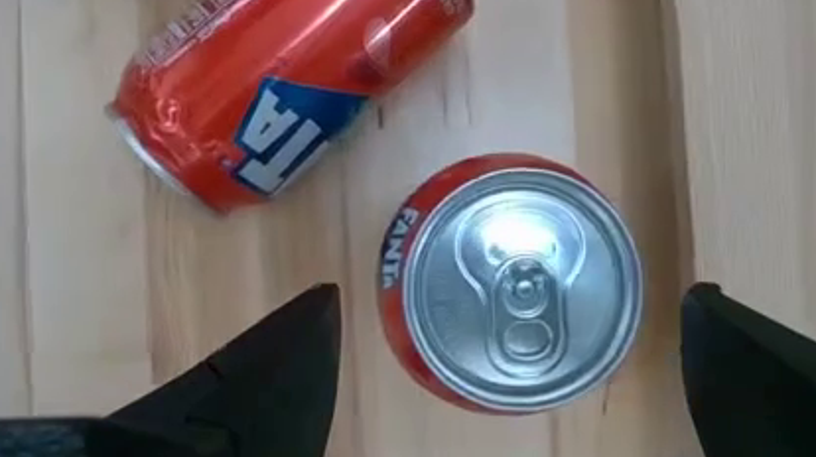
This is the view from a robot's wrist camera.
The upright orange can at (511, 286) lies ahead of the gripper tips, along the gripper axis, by 27 millimetres.
